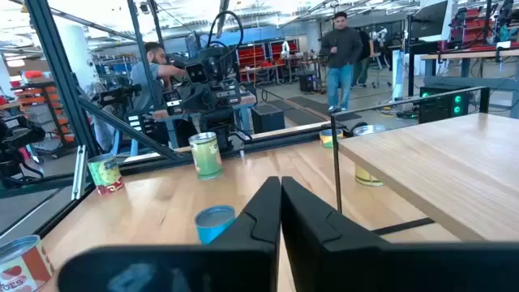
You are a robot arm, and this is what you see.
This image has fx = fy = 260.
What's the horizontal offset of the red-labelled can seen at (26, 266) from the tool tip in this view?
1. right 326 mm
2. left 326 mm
2
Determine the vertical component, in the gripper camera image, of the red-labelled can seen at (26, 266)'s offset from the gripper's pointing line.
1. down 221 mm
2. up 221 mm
1
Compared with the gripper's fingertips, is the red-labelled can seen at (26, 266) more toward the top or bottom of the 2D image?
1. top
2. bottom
2
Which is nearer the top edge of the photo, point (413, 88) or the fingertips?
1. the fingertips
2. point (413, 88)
2
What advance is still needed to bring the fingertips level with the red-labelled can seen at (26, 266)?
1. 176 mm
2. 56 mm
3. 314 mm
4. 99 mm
1
